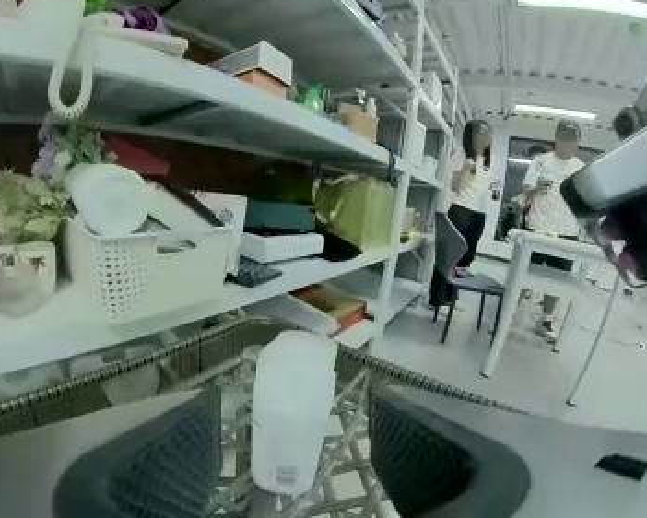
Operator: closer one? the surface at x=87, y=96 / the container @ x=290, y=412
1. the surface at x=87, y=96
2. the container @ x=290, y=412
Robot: 2.
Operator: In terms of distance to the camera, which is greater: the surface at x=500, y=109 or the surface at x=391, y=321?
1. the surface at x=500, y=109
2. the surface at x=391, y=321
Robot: 1.
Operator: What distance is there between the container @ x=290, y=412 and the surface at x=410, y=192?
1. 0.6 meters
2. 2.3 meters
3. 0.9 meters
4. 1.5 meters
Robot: 2.
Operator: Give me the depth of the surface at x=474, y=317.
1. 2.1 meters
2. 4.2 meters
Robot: 1.
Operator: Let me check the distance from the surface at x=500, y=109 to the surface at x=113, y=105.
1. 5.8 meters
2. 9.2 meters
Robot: 1.
